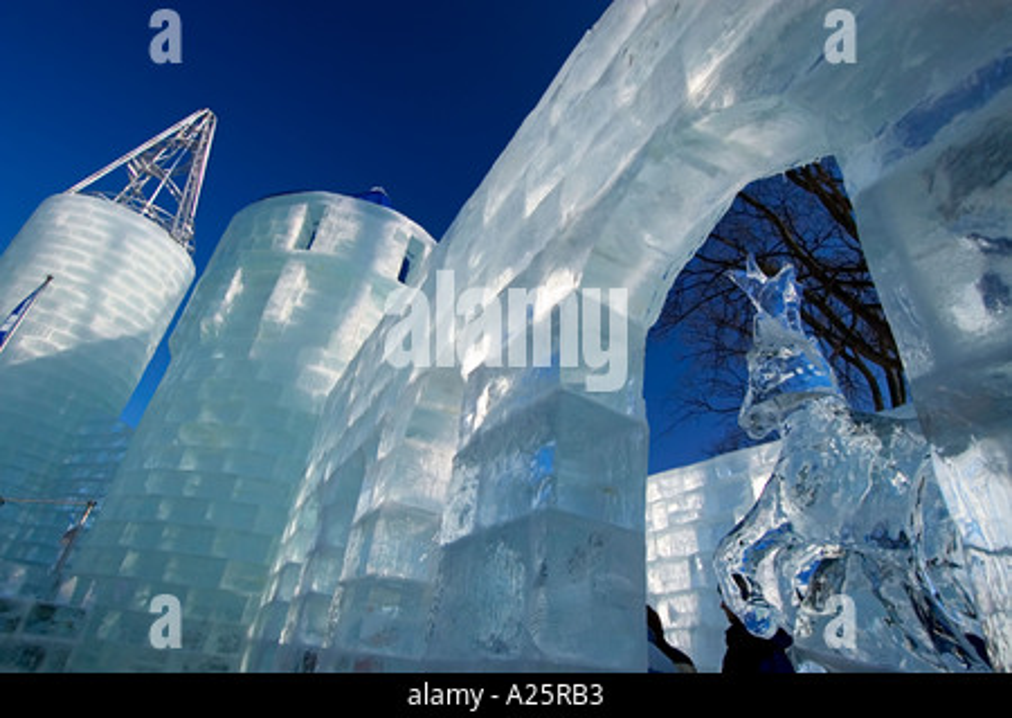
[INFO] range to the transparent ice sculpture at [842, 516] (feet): 8
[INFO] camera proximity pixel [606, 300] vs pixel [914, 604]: pixel [914, 604]
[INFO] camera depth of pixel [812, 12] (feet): 8
